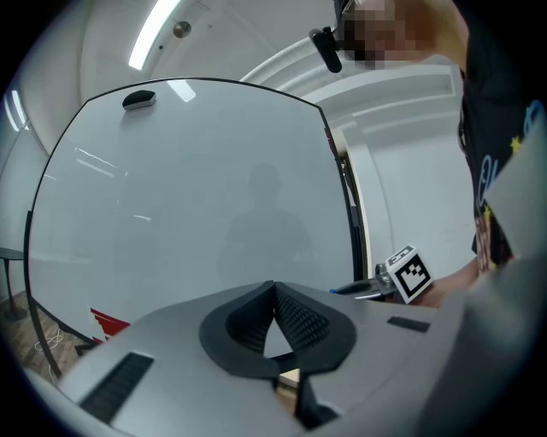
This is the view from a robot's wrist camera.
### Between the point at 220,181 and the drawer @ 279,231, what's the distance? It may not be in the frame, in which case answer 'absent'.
absent

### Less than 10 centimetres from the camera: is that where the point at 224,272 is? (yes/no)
no

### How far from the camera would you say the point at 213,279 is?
22.3 centimetres

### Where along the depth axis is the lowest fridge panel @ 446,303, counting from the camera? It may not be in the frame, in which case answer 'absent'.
absent

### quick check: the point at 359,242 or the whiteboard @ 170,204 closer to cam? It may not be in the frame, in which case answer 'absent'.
the whiteboard @ 170,204

